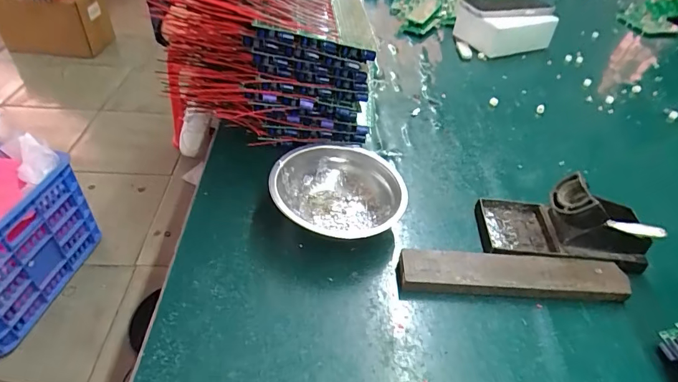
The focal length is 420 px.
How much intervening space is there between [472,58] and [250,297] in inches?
22.23

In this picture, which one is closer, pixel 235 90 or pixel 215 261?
pixel 215 261

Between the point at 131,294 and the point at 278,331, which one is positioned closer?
the point at 278,331

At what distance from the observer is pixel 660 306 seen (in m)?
0.373

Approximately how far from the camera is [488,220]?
426 millimetres

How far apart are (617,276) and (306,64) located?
350mm

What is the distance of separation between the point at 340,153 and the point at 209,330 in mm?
213

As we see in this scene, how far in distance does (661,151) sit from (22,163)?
1218 mm

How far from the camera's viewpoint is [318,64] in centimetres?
41.6

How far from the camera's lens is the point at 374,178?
0.433 meters

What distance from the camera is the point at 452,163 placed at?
0.498 meters

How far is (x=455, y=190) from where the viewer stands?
1.521ft

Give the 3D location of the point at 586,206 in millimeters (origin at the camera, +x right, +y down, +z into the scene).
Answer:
(215, 13, 362)

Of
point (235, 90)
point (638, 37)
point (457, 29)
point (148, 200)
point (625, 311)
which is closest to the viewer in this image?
point (625, 311)

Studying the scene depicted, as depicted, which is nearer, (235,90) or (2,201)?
(235,90)

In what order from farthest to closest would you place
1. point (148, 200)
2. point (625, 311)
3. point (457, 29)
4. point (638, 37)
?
point (148, 200) > point (638, 37) > point (457, 29) > point (625, 311)

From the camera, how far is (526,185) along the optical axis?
474mm

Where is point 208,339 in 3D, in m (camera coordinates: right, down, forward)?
(-0.099, 0.112, 0.314)

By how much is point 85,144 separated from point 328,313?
1485mm

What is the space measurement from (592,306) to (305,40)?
352mm

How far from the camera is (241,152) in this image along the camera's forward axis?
46.6cm

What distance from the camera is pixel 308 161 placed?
42.9 cm

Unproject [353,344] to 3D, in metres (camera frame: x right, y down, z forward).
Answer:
(0.011, 0.118, 0.320)
